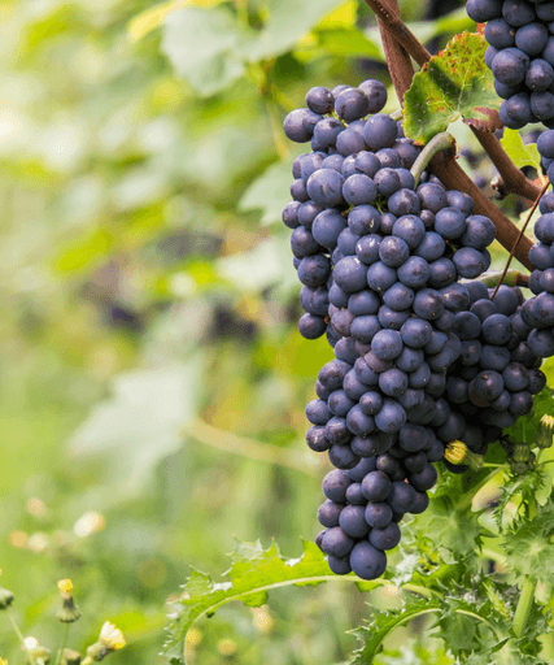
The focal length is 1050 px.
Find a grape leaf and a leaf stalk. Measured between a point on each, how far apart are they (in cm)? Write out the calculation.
Grape leaf: at (449, 88), depth: about 42.6 cm
Leaf stalk: at (431, 153), depth: about 41.5 cm
Gap across the image: about 3.0 cm
Depth gap = 42.6 - 41.5 = 1.1 cm
Distance = sqrt(gap across the image^2 + depth gap^2) = sqrt(3.0^2 + 1.1^2) = 3.2 cm
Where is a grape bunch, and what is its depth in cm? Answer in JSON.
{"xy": [376, 314], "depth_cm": 40.7}
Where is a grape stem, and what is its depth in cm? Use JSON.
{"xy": [519, 238], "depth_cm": 43.3}
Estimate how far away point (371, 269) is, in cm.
40.0
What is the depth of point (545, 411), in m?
0.455
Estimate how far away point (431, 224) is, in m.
0.409
